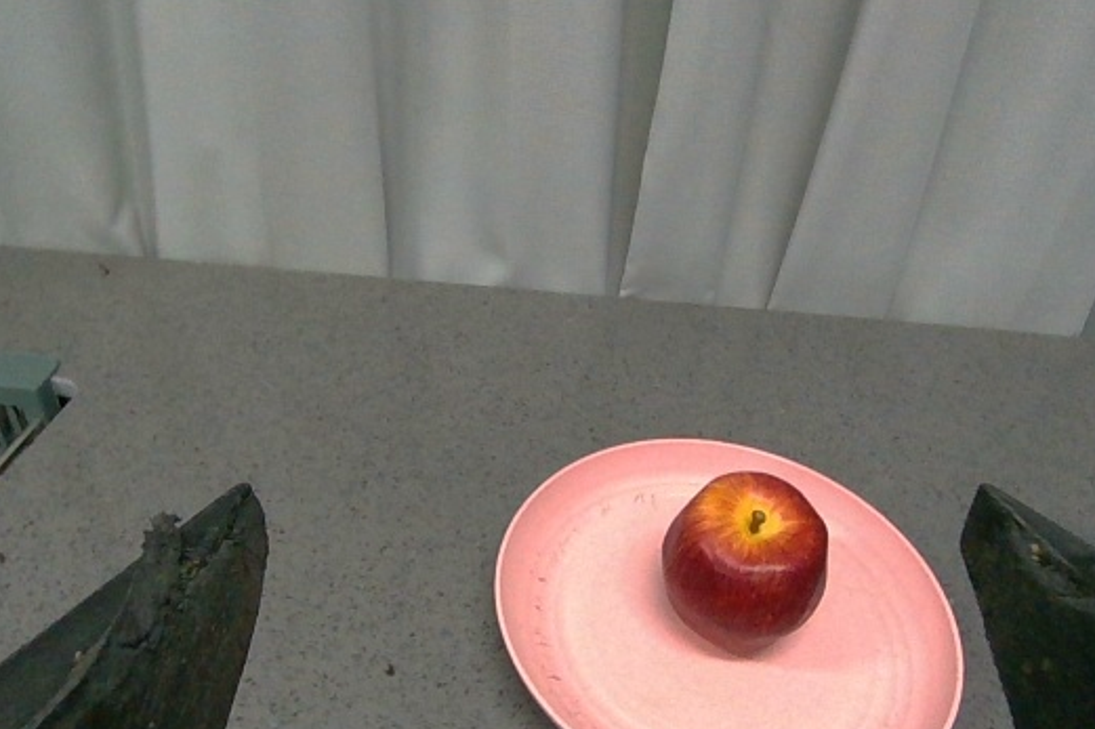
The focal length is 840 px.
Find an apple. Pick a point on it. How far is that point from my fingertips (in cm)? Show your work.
Where the fingertips would meet: at (612, 512), depth ≈ 10.2 cm
Apple: at (747, 545), depth ≈ 38.3 cm
Ahead = object depth − fingertip depth = 38.3 − 10.2 = 28.1 cm
Right of the fingertips ≈ 9.0 cm
Down from the fingertips ≈ 6.6 cm
Distance = √(ahead² + right² + down²) = √(28.1² + 9.0² + 6.6²) = 30.2 cm
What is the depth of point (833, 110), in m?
0.61
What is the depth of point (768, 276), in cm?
71.5
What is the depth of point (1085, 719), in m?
0.08
